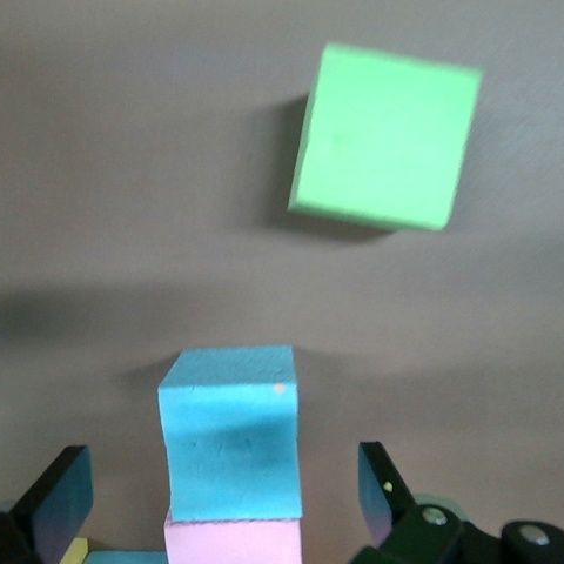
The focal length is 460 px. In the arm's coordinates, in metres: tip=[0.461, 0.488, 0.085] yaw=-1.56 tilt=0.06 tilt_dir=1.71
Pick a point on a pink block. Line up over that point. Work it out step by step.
Pink block: pixel (260, 541)
Where the gripper would land: (231, 428)
Offset right in the picture ≈ 0.010 m
Offset up in the picture ≈ -0.050 m
Picture right, in the arm's axes = (cos(yaw), sin(yaw)) = (cos(-1.56), sin(-1.56)) = (0.011, -1.000)
Picture up, in the arm's axes = (-sin(yaw), cos(yaw)) = (1.000, 0.011)
Move = offset right · picture right + offset up · picture up = 0.010 · (0.011, -1.000) + (-0.050) · (1.000, 0.011) = (-0.050, -0.011) m
Target = tip + move = (0.461, 0.488) + (-0.050, -0.011) = (0.411, 0.477) m
Distance to move = √((-0.050)² + (-0.011)²) = 0.051 m
Lined up before the move (within 0.02 m)? 0.051 ≥ 0.02, so no
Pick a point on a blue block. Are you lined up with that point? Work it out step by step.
Blue block: pixel (228, 400)
Where the gripper would land: (231, 428)
Offset right in the picture ≈ -0.001 m
Offset up in the picture ≈ 0.012 m
Picture right, in the arm's axes = (cos(yaw), sin(yaw)) = (cos(-1.56), sin(-1.56)) = (0.011, -1.000)
Picture up, in the arm's axes = (-sin(yaw), cos(yaw)) = (1.000, 0.011)
Move = offset right · picture right + offset up · picture up = -0.001 · (0.011, -1.000) + 0.012 · (1.000, 0.011) = (0.012, 0.001) m
Target = tip + move = (0.461, 0.488) + (0.012, 0.001) = (0.473, 0.489) m
Distance to move = √(0.012² + 0.001²) = 0.012 m
Lined up (within 0.02 m)? 0.012 < 0.02, so yes
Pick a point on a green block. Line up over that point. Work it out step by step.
Green block: pixel (388, 120)
Where the gripper would land: (231, 428)
Offset right in the picture ≈ 0.061 m
Offset up in the picture ≈ 0.119 m
Picture right, in the arm's axes = (cos(yaw), sin(yaw)) = (cos(-1.56), sin(-1.56)) = (0.011, -1.000)
Picture up, in the arm's axes = (-sin(yaw), cos(yaw)) = (1.000, 0.011)
Move = offset right · picture right + offset up · picture up = 0.061 · (0.011, -1.000) + 0.119 · (1.000, 0.011) = (0.120, -0.060) m
Target = tip + move = (0.461, 0.488) + (0.120, -0.060) = (0.581, 0.428) m
Distance to move = √(0.120² + (-0.060)²) = 0.134 m
Lined up before the move (within 0.02 m)? 0.134 ≥ 0.02, so no
